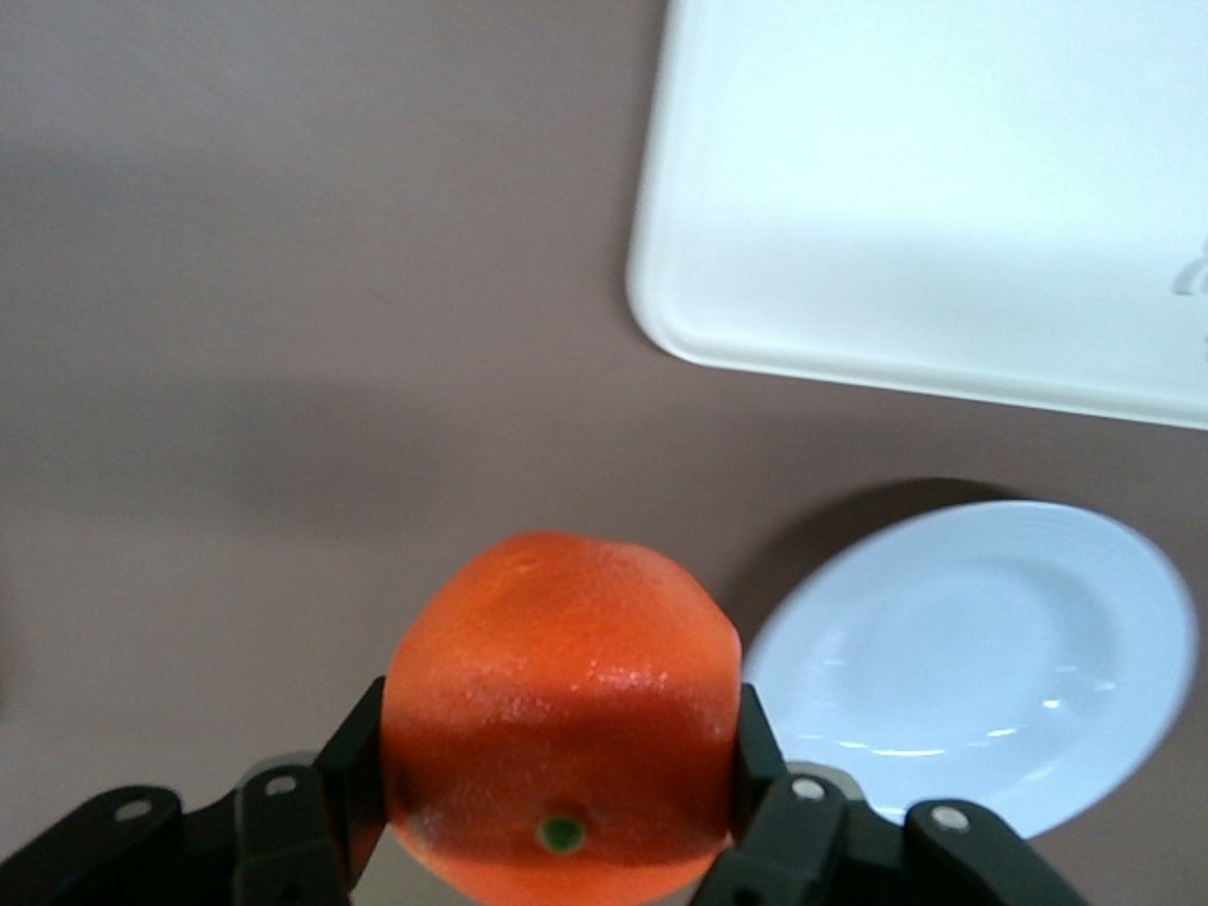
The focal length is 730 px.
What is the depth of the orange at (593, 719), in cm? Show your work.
True size ~ 6.4 cm
Edges: (382, 719), (737, 719)
Size in the image = 737 - 382 = 355 px
Depth = focal length * true size / size in the image = 730 * 6.4 / 355 = 13.2 cm
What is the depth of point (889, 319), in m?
0.31
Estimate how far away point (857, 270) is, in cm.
29.8
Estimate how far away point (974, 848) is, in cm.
9.8
